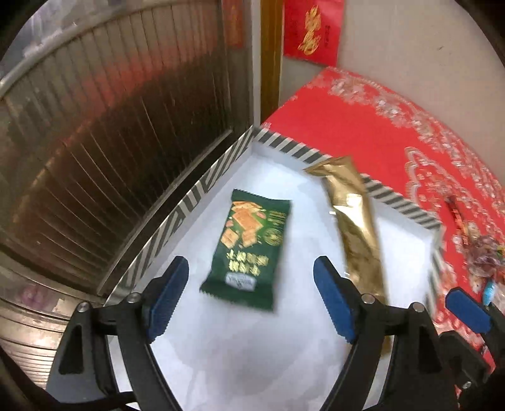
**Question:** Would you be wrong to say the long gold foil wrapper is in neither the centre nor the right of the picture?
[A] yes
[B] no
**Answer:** A

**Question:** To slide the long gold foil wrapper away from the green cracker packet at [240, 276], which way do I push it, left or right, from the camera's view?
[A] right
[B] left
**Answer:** A

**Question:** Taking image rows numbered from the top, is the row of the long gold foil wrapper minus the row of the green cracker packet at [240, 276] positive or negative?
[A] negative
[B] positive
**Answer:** A

